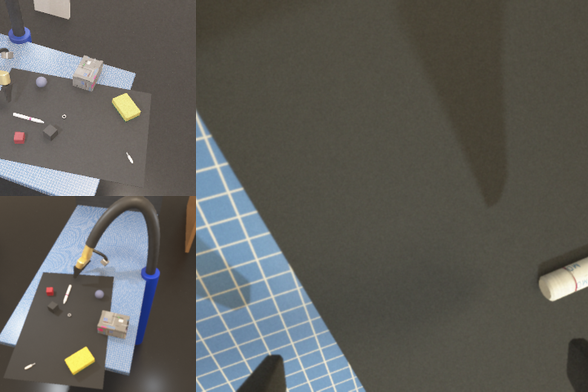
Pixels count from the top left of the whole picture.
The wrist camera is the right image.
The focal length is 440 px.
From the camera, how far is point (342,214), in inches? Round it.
5 inches
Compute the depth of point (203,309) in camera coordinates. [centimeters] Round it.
13 centimeters
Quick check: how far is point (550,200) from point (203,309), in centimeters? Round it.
12 centimeters
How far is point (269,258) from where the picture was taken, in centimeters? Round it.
13 centimeters
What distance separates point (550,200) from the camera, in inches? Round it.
6 inches
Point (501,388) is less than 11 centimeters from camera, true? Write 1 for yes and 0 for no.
0
